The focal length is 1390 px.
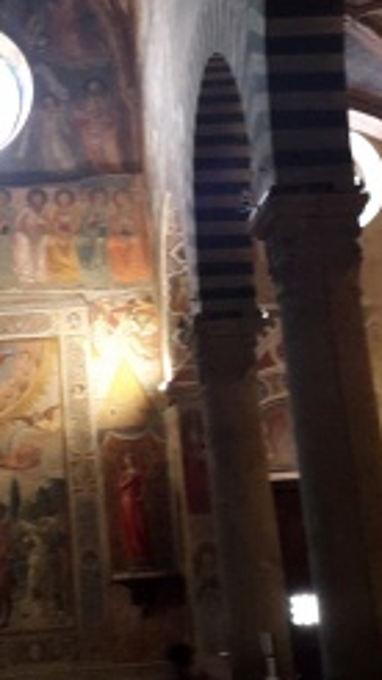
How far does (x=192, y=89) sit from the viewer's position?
12533 mm

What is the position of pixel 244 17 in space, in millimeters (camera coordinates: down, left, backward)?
(-2202, -376, -9396)

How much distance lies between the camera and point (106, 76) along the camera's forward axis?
1950 cm

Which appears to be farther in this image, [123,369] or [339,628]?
[123,369]

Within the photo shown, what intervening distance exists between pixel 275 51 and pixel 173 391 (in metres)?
8.98

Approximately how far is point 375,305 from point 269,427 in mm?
2202

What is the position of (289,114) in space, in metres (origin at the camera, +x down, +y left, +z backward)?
(-1.45, -0.63, -8.89)

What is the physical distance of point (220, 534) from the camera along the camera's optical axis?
40.7 feet

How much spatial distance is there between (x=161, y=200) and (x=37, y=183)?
2.47 meters

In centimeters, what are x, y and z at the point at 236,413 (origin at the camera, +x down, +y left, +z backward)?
(63, -39, -1239)

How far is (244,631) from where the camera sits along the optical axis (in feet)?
40.0

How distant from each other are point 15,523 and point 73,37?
22.5 feet

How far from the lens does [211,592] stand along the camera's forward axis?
55.7 feet

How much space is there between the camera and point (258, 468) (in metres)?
12.3

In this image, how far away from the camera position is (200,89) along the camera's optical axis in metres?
11.9

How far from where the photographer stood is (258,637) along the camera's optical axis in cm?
1213

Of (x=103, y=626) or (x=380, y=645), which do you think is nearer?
(x=380, y=645)

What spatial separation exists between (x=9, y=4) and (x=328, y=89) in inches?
458

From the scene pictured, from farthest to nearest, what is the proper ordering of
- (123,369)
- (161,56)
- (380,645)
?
1. (123,369)
2. (161,56)
3. (380,645)

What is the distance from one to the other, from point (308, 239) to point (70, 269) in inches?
397

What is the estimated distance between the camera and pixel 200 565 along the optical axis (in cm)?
1711

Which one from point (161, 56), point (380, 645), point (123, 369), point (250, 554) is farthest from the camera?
point (123, 369)

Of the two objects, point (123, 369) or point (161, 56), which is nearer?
point (161, 56)
